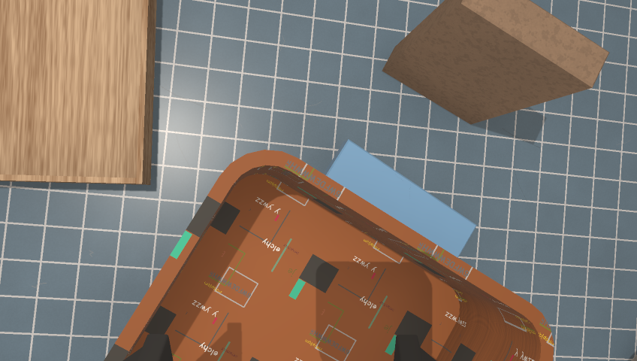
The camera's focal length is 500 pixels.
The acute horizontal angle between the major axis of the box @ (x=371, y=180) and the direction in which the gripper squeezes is 32°.
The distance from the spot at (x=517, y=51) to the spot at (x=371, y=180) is 100 mm.
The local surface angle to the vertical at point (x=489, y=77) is 0°.
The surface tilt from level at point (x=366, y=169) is 0°.
